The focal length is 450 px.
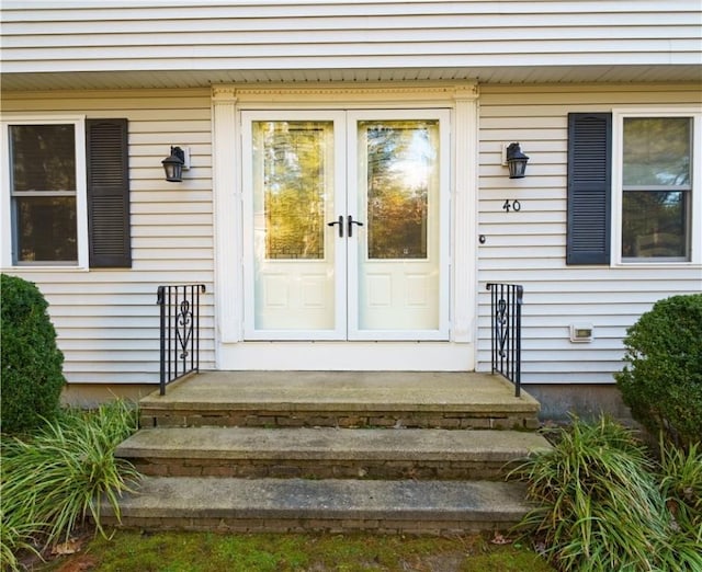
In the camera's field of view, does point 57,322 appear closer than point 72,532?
No

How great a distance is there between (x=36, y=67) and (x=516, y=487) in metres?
4.35

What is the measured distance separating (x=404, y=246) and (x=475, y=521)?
219 centimetres

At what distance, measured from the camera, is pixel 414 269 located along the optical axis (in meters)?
3.81

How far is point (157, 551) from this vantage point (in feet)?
7.09

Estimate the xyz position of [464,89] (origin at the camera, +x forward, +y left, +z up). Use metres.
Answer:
(3.55, -0.90, 1.57)

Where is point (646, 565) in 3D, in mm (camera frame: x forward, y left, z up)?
(1919, -1273, -1207)

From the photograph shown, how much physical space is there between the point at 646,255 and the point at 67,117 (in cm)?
493

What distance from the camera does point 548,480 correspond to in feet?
7.56

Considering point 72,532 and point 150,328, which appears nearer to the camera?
point 72,532

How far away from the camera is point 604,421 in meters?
2.90

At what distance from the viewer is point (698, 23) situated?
126 inches

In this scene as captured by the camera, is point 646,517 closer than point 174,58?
Yes

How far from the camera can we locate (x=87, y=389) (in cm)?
380

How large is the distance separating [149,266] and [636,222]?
4.06m

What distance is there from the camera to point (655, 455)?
297 cm

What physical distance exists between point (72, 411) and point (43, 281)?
1.20 metres

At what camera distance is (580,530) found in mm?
2064

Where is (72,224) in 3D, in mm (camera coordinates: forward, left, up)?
(3764, 2348, 523)

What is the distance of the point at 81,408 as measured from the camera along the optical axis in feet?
12.2

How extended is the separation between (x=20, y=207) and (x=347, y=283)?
2.85m
